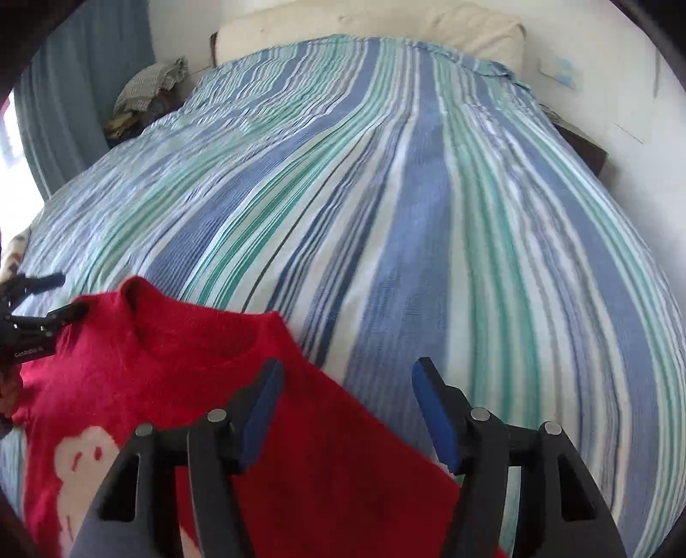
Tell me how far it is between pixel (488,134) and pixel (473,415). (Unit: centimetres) Roughly 46.2 centimetres.
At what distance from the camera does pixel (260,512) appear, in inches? Close to 3.1 inches.
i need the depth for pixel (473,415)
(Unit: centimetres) Pixel (473,415) sits about 7.0 centimetres away.
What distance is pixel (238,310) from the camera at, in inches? The camera is 5.9 inches from pixel (238,310).
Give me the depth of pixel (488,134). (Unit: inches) Pixel (488,134) sits about 13.5 inches away.
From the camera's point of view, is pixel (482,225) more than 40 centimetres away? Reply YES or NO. NO
